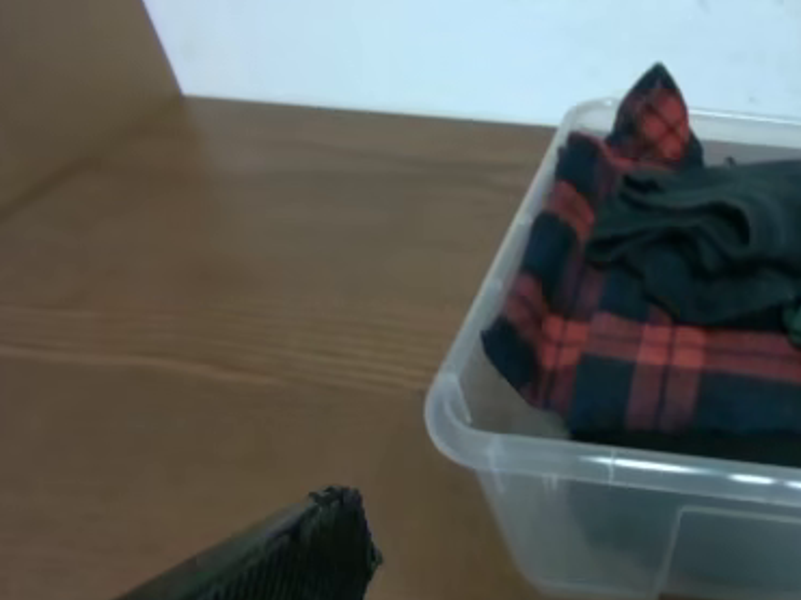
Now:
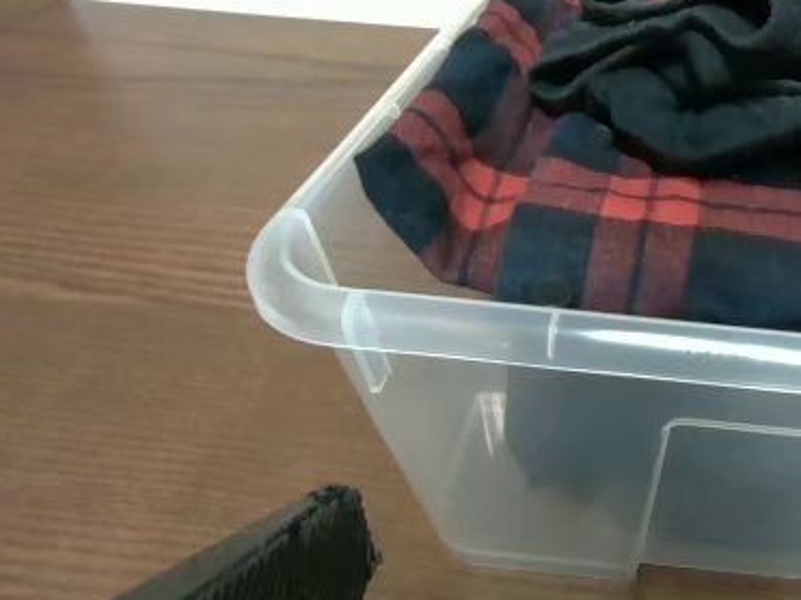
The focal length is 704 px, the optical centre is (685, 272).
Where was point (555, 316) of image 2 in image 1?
[613, 453]
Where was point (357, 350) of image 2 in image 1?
[495, 471]
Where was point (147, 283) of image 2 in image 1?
[285, 366]
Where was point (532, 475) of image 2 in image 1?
[589, 536]
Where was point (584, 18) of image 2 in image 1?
[623, 197]
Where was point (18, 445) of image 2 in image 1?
[215, 496]
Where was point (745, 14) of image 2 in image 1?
[735, 226]
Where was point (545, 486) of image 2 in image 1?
[598, 542]
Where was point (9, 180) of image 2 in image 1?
[168, 274]
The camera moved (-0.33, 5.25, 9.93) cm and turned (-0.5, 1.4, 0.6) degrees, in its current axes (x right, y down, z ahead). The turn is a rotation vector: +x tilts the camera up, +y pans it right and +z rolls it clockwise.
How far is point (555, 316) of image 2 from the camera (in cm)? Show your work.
Same point in image 1: (613, 453)
Lens distortion: small
Corrected for the turn = (613, 453) rotated by (0.5, -1.4, -0.6) degrees = (598, 448)
Shift in y = 448 - 316 = 132 px
Pixels from centre = 448 - 272 = 176 px
Depth = (focal length · move down - pixels from centre · move ahead) / shift = (704 · 5.25 - 176 · 9.93) / 132 = (3696 - 1747.68) / 132 = 1948.32 / 132 = 14.8 cm
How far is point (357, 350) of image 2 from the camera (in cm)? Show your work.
Same point in image 1: (495, 471)
Lens distortion: small
Corrected for the turn = (495, 471) rotated by (0.5, -1.4, -0.6) degrees = (479, 468)
Shift in x = 479 - 357 = 122 px
Pixels from centre = 479 - 685 = -206 px
Depth = (focal length · move right - pixels from centre · move ahead) / shift = (704 · (-0.33) - (-206) · 9.93) / 122 = (-232.32 - (-2045.58)) / 122 = 1813.26 / 122 = 14.9 cm
